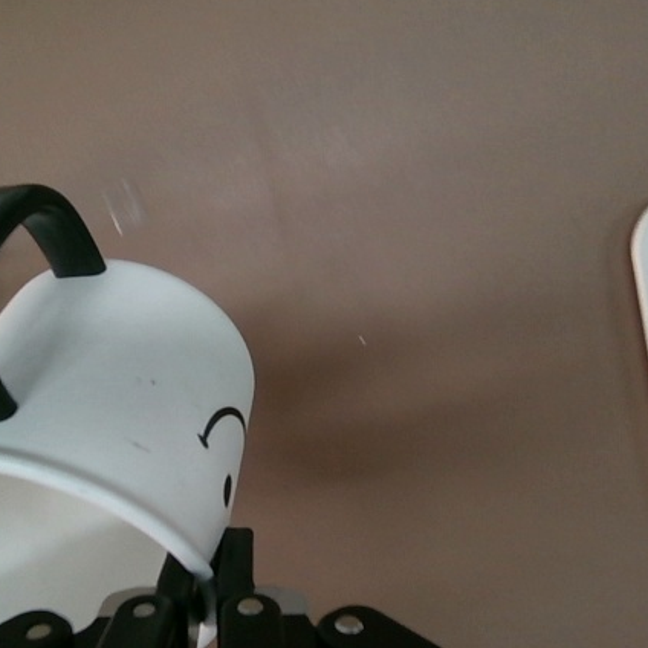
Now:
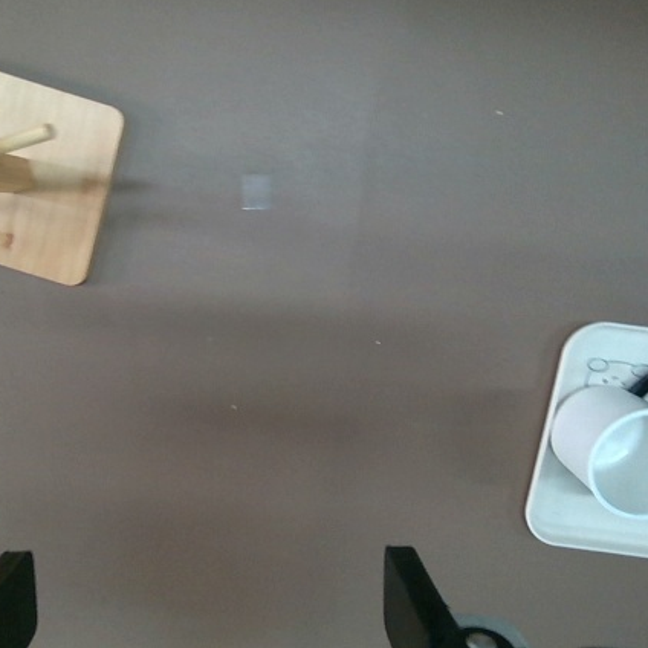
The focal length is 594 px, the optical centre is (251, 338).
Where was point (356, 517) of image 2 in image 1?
[430, 587]
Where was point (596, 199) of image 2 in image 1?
[590, 23]
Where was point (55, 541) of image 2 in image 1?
out of view
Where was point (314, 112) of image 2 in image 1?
[156, 75]
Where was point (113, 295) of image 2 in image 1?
hidden
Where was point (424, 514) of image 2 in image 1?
[524, 553]
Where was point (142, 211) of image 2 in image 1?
[2, 285]
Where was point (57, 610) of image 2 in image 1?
out of view
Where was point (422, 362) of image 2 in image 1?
[434, 344]
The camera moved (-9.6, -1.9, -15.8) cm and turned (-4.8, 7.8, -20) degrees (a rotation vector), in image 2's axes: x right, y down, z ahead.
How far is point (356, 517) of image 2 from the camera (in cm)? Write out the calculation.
In image 1: (430, 587)
Lens distortion: small
With the camera's turn undone = (430, 587) rotated by (4.8, -7.8, 20) degrees = (261, 556)
Disparity in x = 261 - 356 = -95 px
Pixels from centre = 261 - 251 = 10 px
Depth = (focal length · move right - pixels from centre · move ahead) / disparity = (594 · (-9.6) - 10 · (-15.8)) / (-95) = (-5702.4 - (-158)) / (-95) = -5544.4 / (-95) = 58.4 cm
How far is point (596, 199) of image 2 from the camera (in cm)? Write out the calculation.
In image 1: (590, 23)
Lens distortion: small
With the camera's turn undone = (590, 23) rotated by (4.8, -7.8, 20) degrees = (591, 104)
Disparity in y = 104 - 199 = -95 px
Pixels from centre = 104 - 338 = -234 px
Depth = (focal length · move down - pixels from centre · move ahead) / disparity = (594 · (-1.9) - (-234) · (-15.8)) / (-95) = (-1128.6 - 3697.2) / (-95) = -4825.8 / (-95) = 50.8 cm
